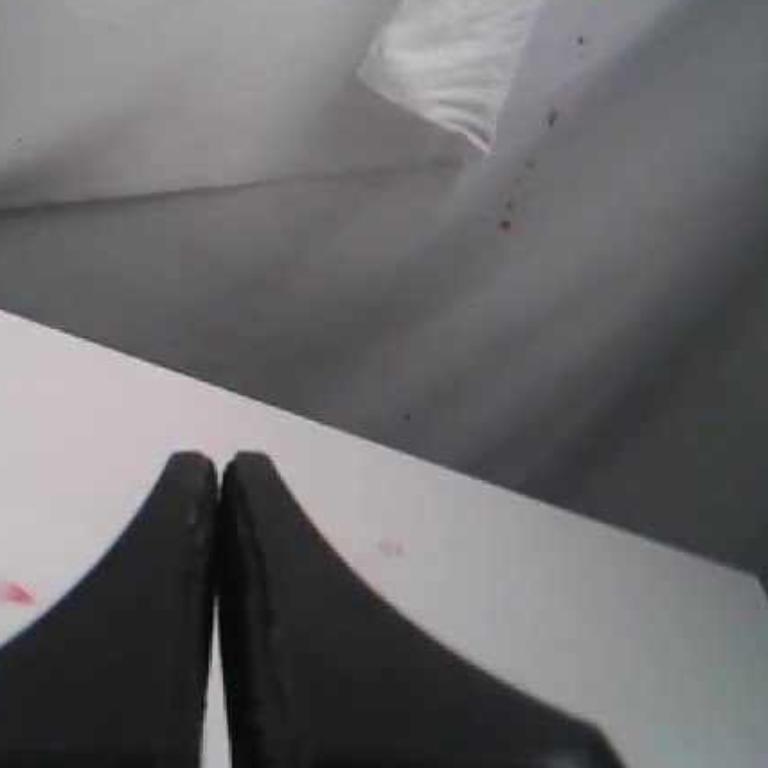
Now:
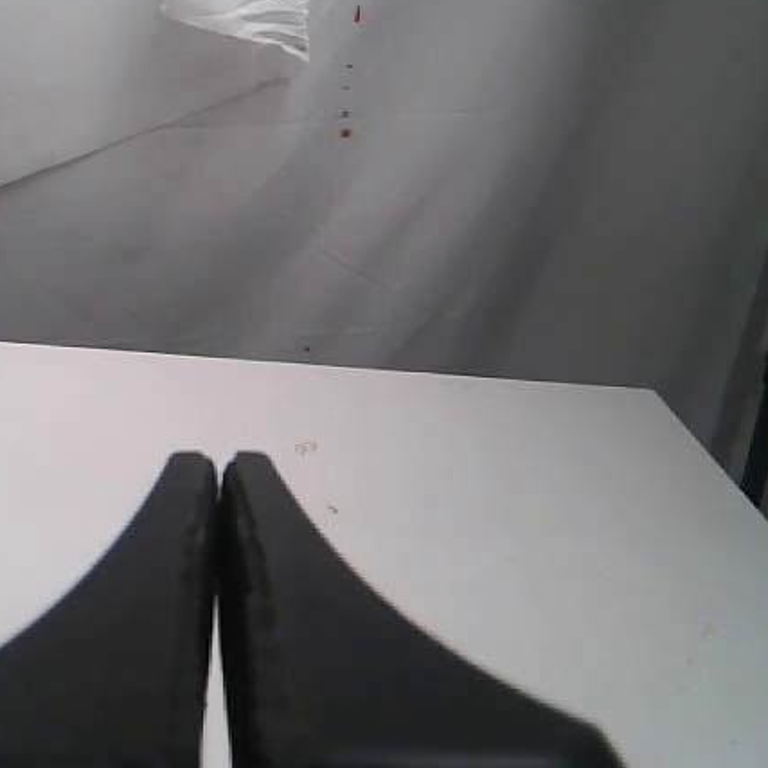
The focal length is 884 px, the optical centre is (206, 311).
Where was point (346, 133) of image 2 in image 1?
[505, 225]
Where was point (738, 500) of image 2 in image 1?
out of view
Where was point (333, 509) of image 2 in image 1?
hidden
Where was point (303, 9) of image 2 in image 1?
[498, 104]
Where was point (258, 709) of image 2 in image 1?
on the gripper
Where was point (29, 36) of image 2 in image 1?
[221, 62]
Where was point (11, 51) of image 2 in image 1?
[200, 72]
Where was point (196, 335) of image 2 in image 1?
[301, 381]
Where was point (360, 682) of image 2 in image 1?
on the gripper
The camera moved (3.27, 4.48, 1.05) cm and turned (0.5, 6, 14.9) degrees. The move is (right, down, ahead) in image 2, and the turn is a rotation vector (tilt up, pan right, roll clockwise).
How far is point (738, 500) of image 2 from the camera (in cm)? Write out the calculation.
In image 1: out of view, so can't triangulate
Estimated depth ≈ 54.9 cm
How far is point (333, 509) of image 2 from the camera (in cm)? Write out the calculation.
In image 1: hidden, so can't triangulate
Estimated depth ≈ 51.5 cm
